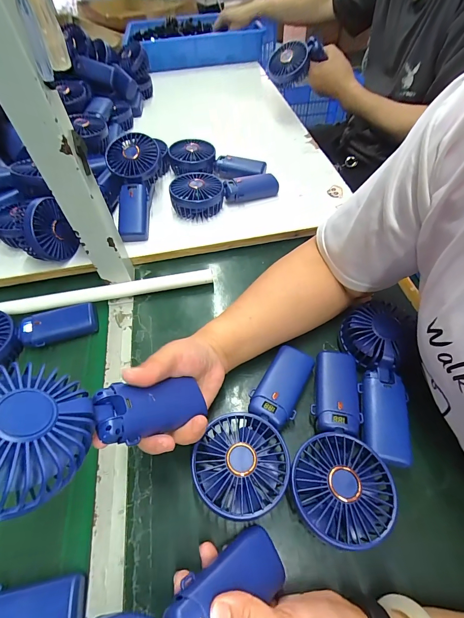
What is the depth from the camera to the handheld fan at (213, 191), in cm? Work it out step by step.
Opposite edges: (169, 195), (277, 195)
True size across the view ≈ 18.9 cm
Size in the image = 277 - 169 = 108 px
Focal length ≈ 310 px
Distance = focal length · true size / size in the image = 310 · 18.9 / 108 = 54.2 cm
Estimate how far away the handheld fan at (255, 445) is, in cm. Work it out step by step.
Opposite edges: (284, 345), (245, 521)
True size across the view ≈ 18.6 cm
Size in the image = √((284 - 245)² + (521 - 345)²) = 180 px
Distance = focal length · true size / size in the image = 310 · 18.6 / 180 = 32.0 cm
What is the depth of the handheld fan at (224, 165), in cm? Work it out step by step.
Opposite edges: (168, 156), (266, 163)
True size across the view ≈ 18.8 cm
Size in the image = √((266 - 168)² + (163 - 156)²) = 98 px
Distance = focal length · true size / size in the image = 310 · 18.8 / 98 = 59.5 cm
